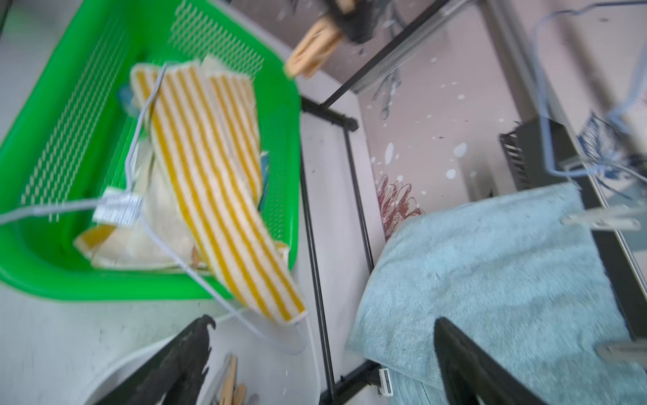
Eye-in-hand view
(1) Estimate the distance from the camera to the spot at pixel 373,98. Answer in a sentence.
Solution: The scene depth at the spot at pixel 373,98 is 799 millimetres.
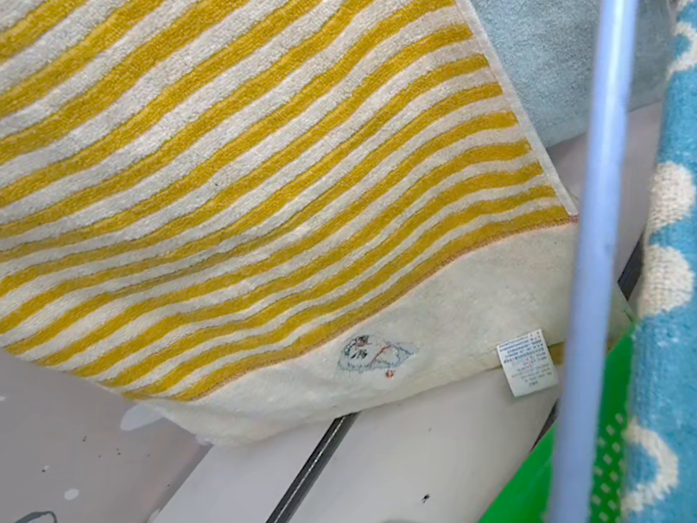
(2) Estimate the distance from the camera to the spot at pixel 296,388. Answer in a sentence.
Solution: The scene depth at the spot at pixel 296,388 is 425 millimetres.
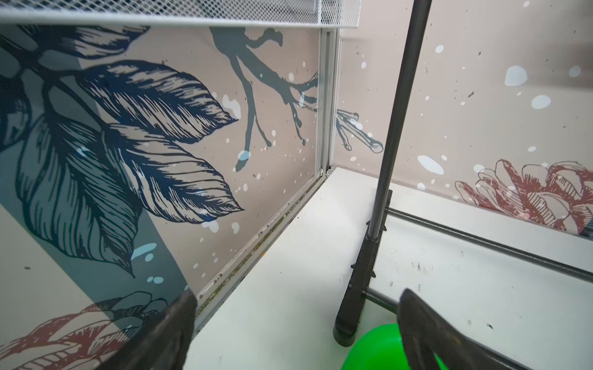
(3) Estimate the distance from the camera to the spot at pixel 421,231. Answer in a sentence.
Solution: The scene depth at the spot at pixel 421,231 is 401 millimetres.
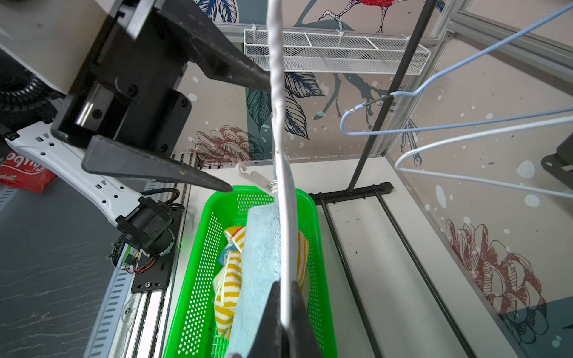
(4) Estimate the distance from the camera to the spot at pixel 474,80. Answer in a sentence.
Solution: The scene depth at the spot at pixel 474,80 is 501 millimetres.
